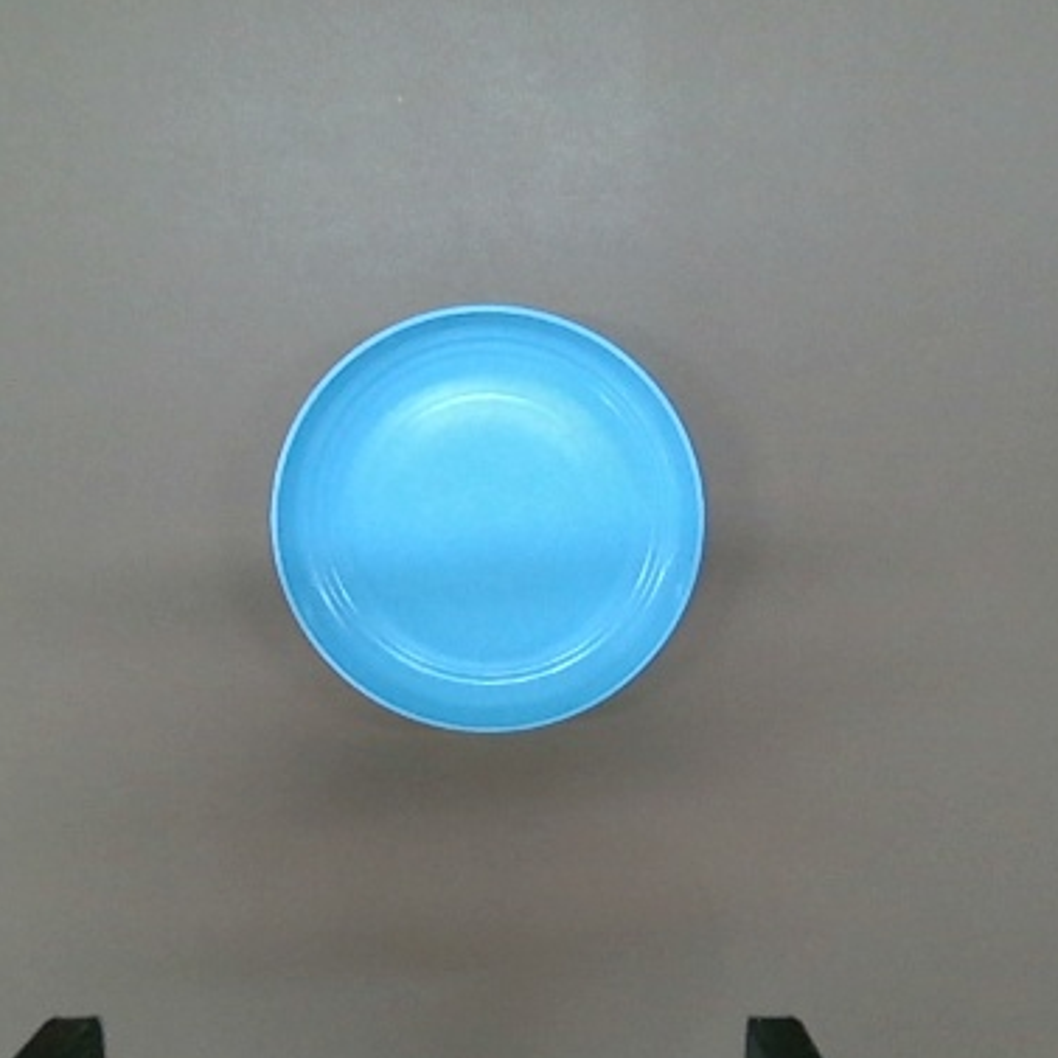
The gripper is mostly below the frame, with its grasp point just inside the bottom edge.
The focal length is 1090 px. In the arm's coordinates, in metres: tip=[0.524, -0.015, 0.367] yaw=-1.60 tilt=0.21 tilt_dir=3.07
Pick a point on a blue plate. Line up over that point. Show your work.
Blue plate: pixel (484, 512)
Where the gripper would land: (479, 533)
Offset right in the image ≈ 0.002 m
Offset up in the image ≈ 0.011 m
Image right, in the arm's axes = (cos(yaw), sin(yaw)) = (cos(-1.60), sin(-1.60)) = (-0.029, -1.000)
Image up, in the arm's axes = (-sin(yaw), cos(yaw)) = (1.000, -0.029)
Move = offset right × image right + offset up × image up = 0.002 × (-0.029, -1.000) + 0.011 × (1.000, -0.029) = (0.011, -0.002) m
Goal = tip + move = (0.524, -0.015) + (0.011, -0.002) = (0.535, -0.017) m
Length of the move = √(0.011² + (-0.002)²) = 0.011 m
Lined up to begin with (within 0.02 m)? 0.011 < 0.02, so yes
